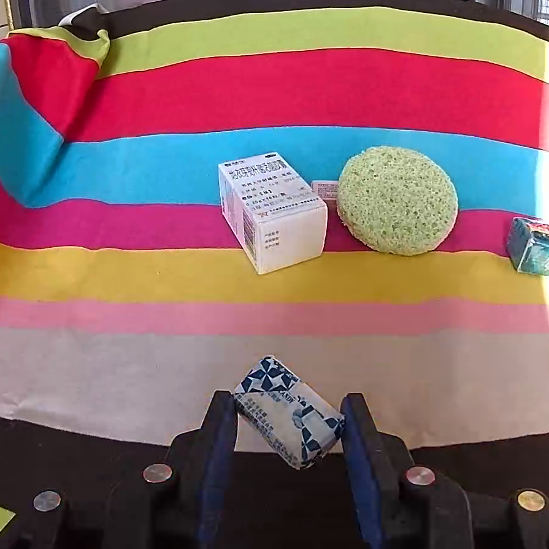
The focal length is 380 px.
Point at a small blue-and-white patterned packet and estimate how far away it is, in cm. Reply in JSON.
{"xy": [288, 413], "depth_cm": 11.2}
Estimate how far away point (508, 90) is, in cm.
23.5
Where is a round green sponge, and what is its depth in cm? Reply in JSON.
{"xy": [397, 199], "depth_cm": 22.3}
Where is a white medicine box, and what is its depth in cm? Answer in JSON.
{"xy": [272, 213], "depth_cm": 18.9}
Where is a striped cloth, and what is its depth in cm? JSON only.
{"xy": [48, 262], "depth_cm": 22.7}
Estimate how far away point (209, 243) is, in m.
0.23
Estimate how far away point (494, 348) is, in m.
0.17
